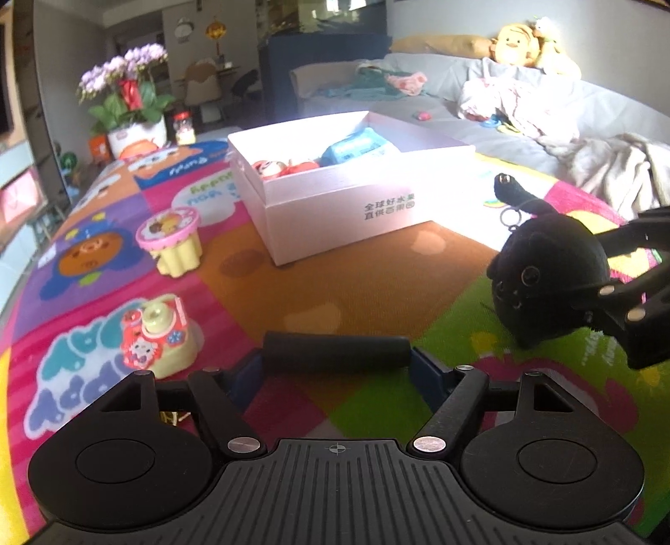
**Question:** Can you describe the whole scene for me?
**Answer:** A black gripper reaches over a brightly coloured, cartoon-patterned surface with a white open box, a couple of small toys and a round black object on it. The box holds some red and blue items. Behind it are a pot of purple and white flowers and a grey sofa or bed with clothes and yellow plush toys on it.

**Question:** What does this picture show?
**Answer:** It shows a black gripper over a colourful patterned surface with small toys and an open white box, in a home.

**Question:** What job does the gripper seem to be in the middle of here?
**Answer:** Possibly tidying small toys into a box

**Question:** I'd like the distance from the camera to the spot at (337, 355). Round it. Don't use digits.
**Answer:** Fourteen centimetres.

